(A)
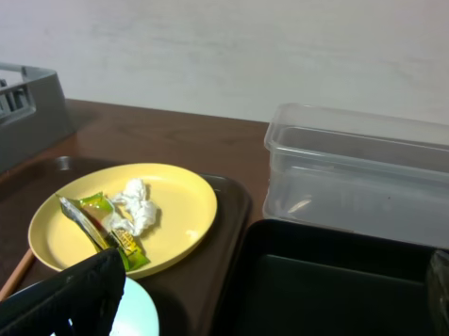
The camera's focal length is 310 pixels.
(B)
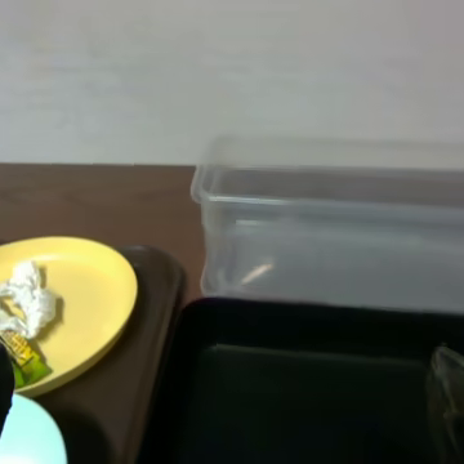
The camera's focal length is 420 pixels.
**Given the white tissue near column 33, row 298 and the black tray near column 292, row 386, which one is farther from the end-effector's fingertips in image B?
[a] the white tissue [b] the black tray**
[a] the white tissue

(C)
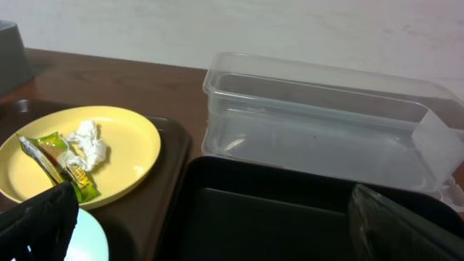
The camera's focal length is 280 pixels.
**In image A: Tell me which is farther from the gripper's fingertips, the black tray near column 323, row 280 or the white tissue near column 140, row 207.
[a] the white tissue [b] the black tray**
[a] the white tissue

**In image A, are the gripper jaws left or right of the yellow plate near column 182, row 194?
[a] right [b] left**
[a] right

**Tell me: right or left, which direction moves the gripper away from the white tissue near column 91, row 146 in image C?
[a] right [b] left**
[a] right

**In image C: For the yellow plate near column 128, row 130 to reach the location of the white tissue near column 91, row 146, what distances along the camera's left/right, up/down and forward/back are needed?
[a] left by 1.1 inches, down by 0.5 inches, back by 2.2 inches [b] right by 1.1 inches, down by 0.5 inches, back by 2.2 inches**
[a] left by 1.1 inches, down by 0.5 inches, back by 2.2 inches

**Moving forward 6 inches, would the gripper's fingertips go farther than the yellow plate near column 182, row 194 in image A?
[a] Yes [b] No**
[b] No

